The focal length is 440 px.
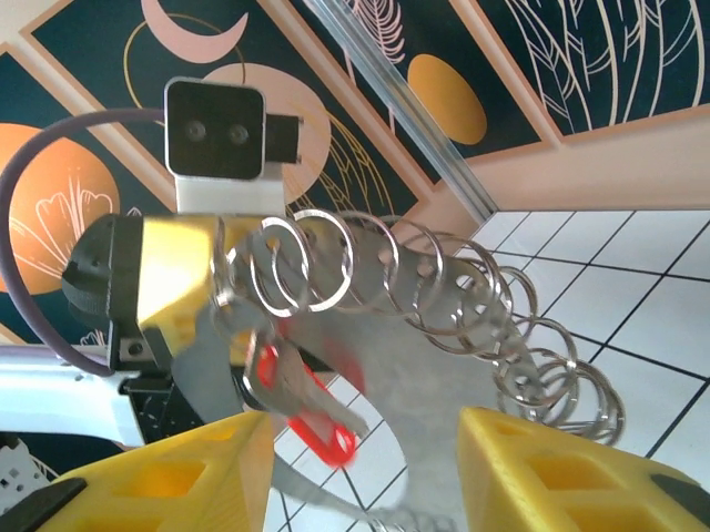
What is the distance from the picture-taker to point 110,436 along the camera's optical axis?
0.294 meters

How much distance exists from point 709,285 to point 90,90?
845mm

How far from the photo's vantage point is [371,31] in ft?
2.479

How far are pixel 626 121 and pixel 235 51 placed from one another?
0.597 m

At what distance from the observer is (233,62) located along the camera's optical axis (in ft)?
2.410

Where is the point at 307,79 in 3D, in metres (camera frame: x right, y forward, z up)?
(-0.083, 0.774, 0.339)

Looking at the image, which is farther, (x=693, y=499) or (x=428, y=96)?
(x=428, y=96)

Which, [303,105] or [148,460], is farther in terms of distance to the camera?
[303,105]

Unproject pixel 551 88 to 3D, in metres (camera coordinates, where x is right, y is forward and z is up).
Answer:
(0.250, 0.551, 0.231)

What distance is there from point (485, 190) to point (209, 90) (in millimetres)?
753

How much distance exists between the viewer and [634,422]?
35.9cm

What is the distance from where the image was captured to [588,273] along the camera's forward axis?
53.3cm

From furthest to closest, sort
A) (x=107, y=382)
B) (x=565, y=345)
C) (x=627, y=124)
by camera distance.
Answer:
(x=627, y=124)
(x=565, y=345)
(x=107, y=382)

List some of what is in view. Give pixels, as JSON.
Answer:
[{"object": "red key", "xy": [316, 426]}, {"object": "keyring", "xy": [525, 375]}]

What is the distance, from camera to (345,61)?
0.788 meters

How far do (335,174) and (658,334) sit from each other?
568 millimetres

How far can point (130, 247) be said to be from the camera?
182mm

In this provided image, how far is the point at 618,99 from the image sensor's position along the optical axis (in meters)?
0.490
